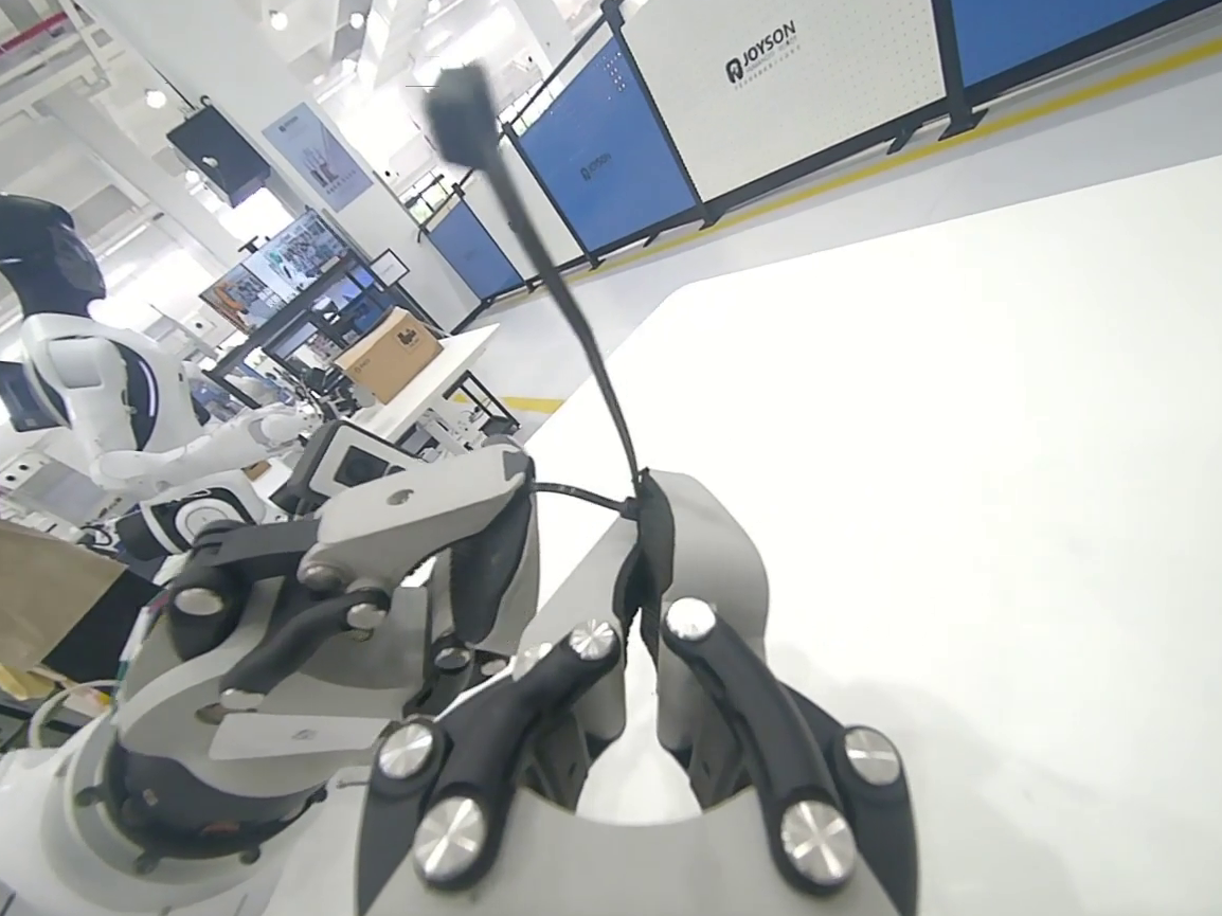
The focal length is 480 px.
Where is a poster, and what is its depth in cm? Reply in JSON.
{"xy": [301, 137], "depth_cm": 279.8}
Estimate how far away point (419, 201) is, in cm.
370.1
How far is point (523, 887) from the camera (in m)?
0.054
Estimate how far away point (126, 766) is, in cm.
13.1
